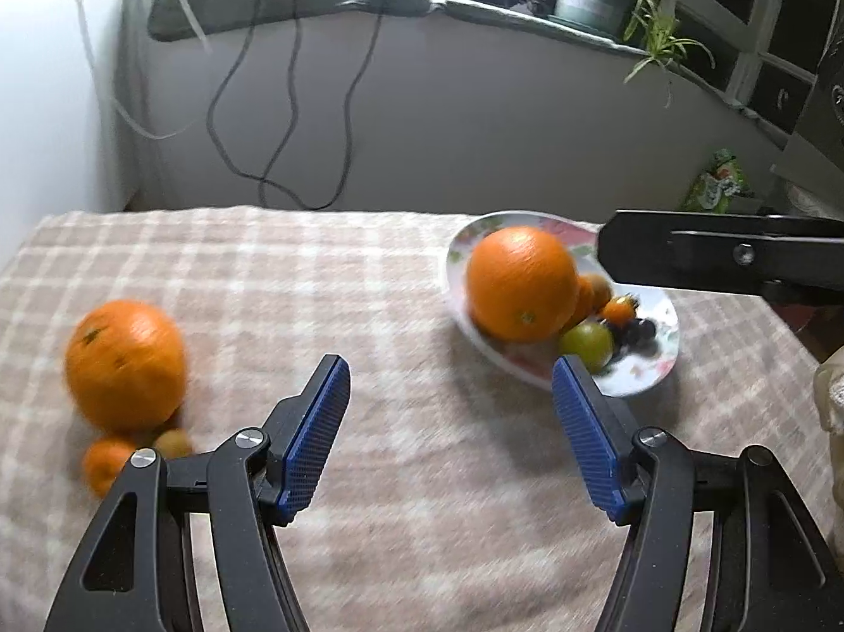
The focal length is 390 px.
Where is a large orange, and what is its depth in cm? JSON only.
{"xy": [521, 272], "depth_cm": 19.1}
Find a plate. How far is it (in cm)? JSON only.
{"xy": [629, 375], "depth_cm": 21.1}
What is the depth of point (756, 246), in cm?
6.4
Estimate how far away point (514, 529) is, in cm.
14.9
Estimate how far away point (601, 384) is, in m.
0.200
